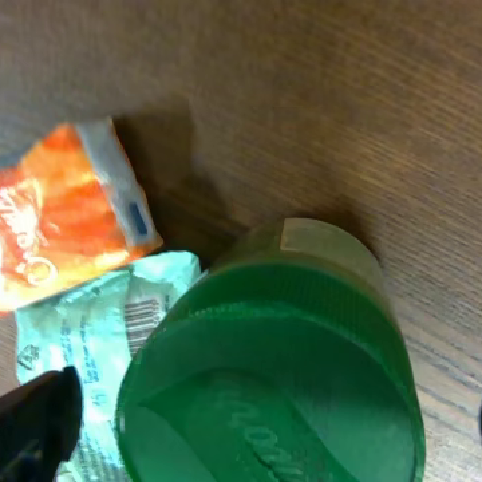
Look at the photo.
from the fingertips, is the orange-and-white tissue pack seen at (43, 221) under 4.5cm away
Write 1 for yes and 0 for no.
0
